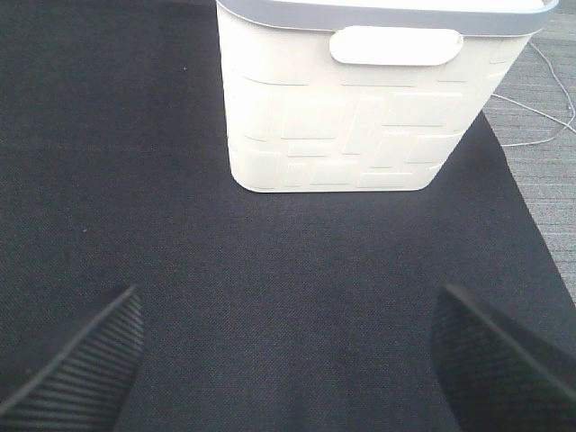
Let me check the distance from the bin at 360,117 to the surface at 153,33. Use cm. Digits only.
33.7

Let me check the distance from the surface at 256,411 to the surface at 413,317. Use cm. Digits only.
14.8

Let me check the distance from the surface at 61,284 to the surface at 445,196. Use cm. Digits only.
36.0

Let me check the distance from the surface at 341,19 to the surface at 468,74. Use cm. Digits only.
11.6

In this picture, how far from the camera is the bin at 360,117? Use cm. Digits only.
36.2

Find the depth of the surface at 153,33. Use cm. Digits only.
56.7

